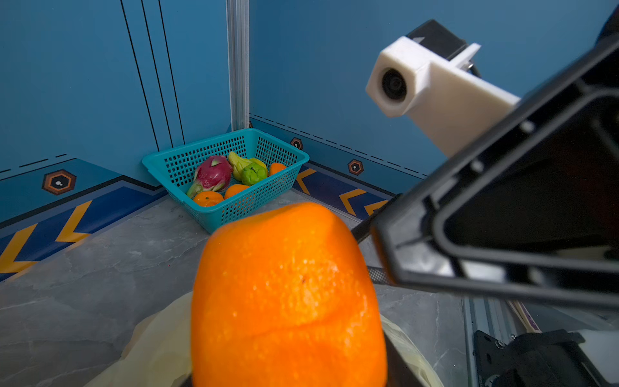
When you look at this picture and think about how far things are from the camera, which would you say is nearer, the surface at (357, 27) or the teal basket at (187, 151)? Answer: The surface at (357, 27).
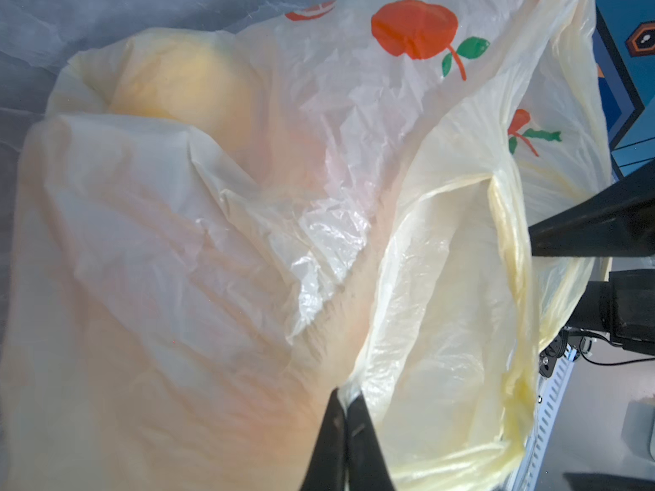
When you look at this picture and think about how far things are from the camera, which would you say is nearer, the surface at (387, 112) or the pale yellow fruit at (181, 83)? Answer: The surface at (387, 112).
